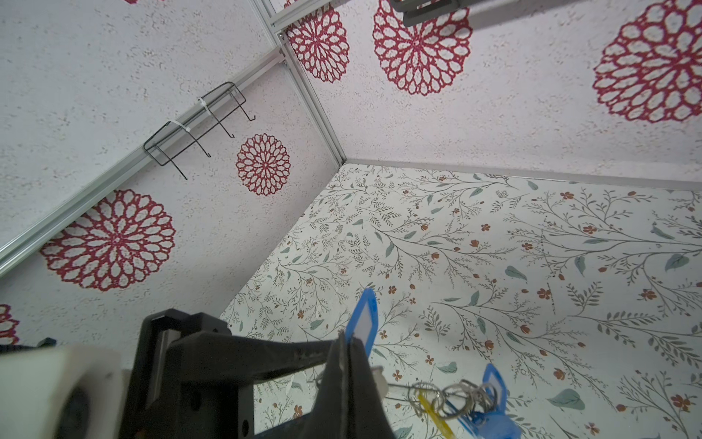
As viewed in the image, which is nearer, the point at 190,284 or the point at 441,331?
the point at 441,331

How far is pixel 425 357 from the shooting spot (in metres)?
0.380

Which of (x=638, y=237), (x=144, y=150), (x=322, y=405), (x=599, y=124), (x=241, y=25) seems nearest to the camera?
(x=322, y=405)

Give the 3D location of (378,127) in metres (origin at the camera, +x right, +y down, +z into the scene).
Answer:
(0.088, -0.235, 0.720)

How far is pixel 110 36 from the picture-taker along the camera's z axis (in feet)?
1.543

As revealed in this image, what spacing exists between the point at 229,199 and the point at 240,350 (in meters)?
0.636

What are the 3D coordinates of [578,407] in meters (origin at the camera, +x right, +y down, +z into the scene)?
(0.263, 0.208, 0.280)

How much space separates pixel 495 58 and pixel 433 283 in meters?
0.396

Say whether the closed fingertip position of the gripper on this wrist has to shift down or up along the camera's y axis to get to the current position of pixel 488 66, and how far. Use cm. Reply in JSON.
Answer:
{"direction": "up", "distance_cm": 30.6}

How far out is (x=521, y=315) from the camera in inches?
14.17

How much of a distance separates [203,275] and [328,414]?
2.380 ft

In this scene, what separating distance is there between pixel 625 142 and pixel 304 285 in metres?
0.657

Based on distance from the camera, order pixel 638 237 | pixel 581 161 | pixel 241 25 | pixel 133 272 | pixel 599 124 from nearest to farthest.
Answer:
pixel 638 237 < pixel 599 124 < pixel 581 161 < pixel 133 272 < pixel 241 25

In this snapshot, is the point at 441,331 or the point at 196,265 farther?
the point at 196,265

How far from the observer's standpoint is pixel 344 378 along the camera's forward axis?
2.85 inches

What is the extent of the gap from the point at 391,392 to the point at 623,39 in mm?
574

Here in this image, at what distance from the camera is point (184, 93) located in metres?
0.566

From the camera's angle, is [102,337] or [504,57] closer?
[504,57]

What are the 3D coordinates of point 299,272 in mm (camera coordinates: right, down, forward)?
(-124, 139, 619)

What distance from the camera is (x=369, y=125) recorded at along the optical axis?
73.6 centimetres

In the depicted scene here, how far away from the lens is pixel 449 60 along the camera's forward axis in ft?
1.603

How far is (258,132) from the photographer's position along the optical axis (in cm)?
70.5

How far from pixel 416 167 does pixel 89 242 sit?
2.491 ft

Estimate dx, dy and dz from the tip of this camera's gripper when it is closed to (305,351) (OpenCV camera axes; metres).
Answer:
(-0.021, 0.015, 0.030)

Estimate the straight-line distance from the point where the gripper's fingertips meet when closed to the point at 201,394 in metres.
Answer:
0.078

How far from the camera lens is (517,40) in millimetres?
407

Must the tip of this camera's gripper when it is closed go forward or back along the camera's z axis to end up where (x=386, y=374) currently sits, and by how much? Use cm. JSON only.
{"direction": "forward", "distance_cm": 29.2}
